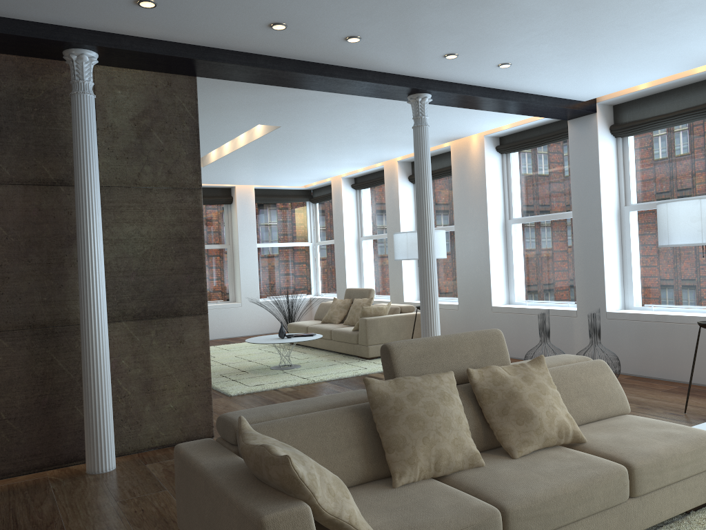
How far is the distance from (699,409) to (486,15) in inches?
142

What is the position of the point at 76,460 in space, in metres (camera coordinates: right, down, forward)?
(-1.99, 1.40, 4.39)

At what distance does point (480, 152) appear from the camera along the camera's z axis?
8.41 m

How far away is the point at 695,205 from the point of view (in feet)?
15.4

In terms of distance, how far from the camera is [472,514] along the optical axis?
233cm

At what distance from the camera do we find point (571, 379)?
3.49 metres

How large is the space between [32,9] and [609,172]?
19.1 feet

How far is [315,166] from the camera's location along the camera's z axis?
10225mm

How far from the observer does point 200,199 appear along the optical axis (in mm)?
4900

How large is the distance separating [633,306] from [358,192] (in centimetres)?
608

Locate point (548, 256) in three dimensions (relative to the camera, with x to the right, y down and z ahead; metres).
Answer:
(2.52, -0.11, 7.89)

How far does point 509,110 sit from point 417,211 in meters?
1.72

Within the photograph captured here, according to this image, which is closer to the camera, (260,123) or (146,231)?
(146,231)

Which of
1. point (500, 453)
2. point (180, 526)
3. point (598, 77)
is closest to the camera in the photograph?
point (180, 526)

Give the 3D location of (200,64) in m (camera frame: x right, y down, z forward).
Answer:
(-1.14, -1.50, 4.59)

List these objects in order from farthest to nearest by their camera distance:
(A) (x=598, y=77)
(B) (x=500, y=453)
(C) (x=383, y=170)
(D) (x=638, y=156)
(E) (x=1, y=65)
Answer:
1. (C) (x=383, y=170)
2. (D) (x=638, y=156)
3. (A) (x=598, y=77)
4. (E) (x=1, y=65)
5. (B) (x=500, y=453)

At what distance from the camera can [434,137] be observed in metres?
8.27

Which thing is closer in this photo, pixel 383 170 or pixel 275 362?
pixel 275 362

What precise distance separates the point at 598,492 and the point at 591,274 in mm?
4694

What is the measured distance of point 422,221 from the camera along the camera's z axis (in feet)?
18.7

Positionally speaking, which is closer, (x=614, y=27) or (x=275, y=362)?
(x=614, y=27)

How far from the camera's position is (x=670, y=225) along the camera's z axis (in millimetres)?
4855

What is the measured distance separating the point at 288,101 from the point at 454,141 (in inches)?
136
